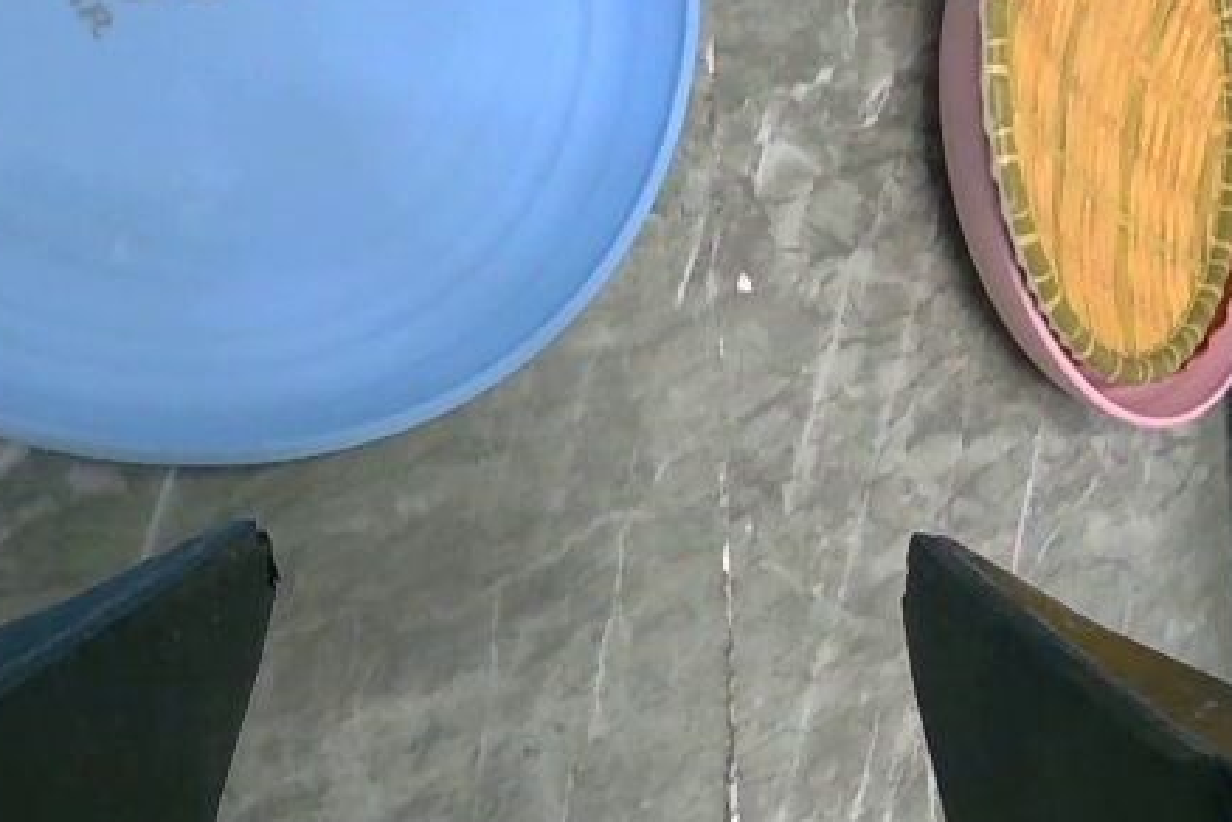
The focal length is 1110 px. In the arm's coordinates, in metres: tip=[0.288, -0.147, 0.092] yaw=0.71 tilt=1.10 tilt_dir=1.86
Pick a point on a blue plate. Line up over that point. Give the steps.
Blue plate: at (203, 99)
Going straight down, the gripper lands at: (338, 534)
Offset right in the picture ≈ -0.032 m
Offset up in the picture ≈ 0.076 m
Picture right, in the arm's axes = (cos(yaw), sin(yaw)) = (cos(0.71), sin(0.71)) = (0.758, 0.652)
Picture up, in the arm's axes = (-sin(yaw), cos(yaw)) = (-0.652, 0.758)
Move = offset right · picture right + offset up · picture up = -0.032 · (0.758, 0.652) + 0.076 · (-0.652, 0.758) = (-0.074, 0.037) m
New position = tip + move = (0.288, -0.147) + (-0.074, 0.037) = (0.214, -0.110) m
Length of the move = √((-0.074)² + 0.037²) = 0.083 m
Lined up before the move (within 0.02 m)? 0.083 ≥ 0.02, so no
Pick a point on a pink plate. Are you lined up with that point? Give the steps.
Pink plate: at (1199, 387)
Going straight down, the gripper lands at: (338, 534)
Offset right in the picture ≈ 0.293 m
Offset up in the picture ≈ 0.049 m
Picture right, in the arm's axes = (cos(yaw), sin(yaw)) = (cos(0.71), sin(0.71)) = (0.758, 0.652)
Picture up, in the arm's axes = (-sin(yaw), cos(yaw)) = (-0.652, 0.758)
Move = offset right · picture right + offset up · picture up = 0.293 · (0.758, 0.652) + 0.049 · (-0.652, 0.758) = (0.190, 0.228) m
New position = tip + move = (0.288, -0.147) + (0.190, 0.228) = (0.478, 0.081) m
Length of the move = √(0.190² + 0.228²) = 0.297 m
Lined up (within 0.02 m)? 0.297 ≥ 0.02, so no
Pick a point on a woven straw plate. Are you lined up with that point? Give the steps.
Woven straw plate: at (1118, 119)
Going straight down, the gripper lands at: (338, 534)
Offset right in the picture ≈ 0.256 m
Offset up in the picture ≈ 0.135 m
Picture right, in the arm's axes = (cos(yaw), sin(yaw)) = (cos(0.71), sin(0.71)) = (0.758, 0.652)
Picture up, in the arm's axes = (-sin(yaw), cos(yaw)) = (-0.652, 0.758)
Move = offset right · picture right + offset up · picture up = 0.256 · (0.758, 0.652) + 0.135 · (-0.652, 0.758) = (0.106, 0.269) m
New position = tip + move = (0.288, -0.147) + (0.106, 0.269) = (0.394, 0.122) m
Length of the move = √(0.106² + 0.269²) = 0.289 m
Lined up (within 0.02 m)? 0.289 ≥ 0.02, so no
